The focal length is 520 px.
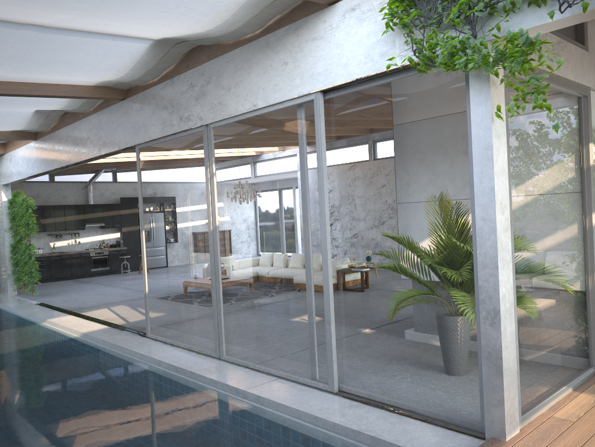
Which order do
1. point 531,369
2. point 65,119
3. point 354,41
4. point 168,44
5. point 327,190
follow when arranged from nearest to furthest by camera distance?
point 531,369 → point 354,41 → point 327,190 → point 168,44 → point 65,119

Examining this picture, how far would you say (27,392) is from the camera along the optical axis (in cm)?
536

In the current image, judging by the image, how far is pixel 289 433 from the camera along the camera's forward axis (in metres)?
4.03

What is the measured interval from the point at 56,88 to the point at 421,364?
5.78 metres

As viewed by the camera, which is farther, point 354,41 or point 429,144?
point 354,41

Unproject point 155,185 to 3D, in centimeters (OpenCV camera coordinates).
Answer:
(-192, -51, 696)

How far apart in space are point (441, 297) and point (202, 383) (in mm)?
2759

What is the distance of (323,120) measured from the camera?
4649 mm

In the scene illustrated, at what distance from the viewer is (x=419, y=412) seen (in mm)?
4106

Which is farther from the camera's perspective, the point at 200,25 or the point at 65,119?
the point at 65,119

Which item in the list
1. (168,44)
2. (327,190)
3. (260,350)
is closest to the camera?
(327,190)

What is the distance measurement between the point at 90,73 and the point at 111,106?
1599 mm

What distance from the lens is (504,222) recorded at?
11.7 ft

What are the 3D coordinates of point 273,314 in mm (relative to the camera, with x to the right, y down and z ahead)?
(-240, 928, 5261)

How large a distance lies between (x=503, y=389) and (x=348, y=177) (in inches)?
81.8

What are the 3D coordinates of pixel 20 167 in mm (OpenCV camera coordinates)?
(-6172, -1234, 11463)

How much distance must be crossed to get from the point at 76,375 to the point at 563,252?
17.2ft

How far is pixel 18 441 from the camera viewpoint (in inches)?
163

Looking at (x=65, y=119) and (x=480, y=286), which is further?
(x=65, y=119)

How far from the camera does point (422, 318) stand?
4.06 meters

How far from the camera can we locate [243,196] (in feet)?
18.2

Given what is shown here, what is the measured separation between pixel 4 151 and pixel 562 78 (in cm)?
1223

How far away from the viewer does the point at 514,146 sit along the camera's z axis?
3813 millimetres
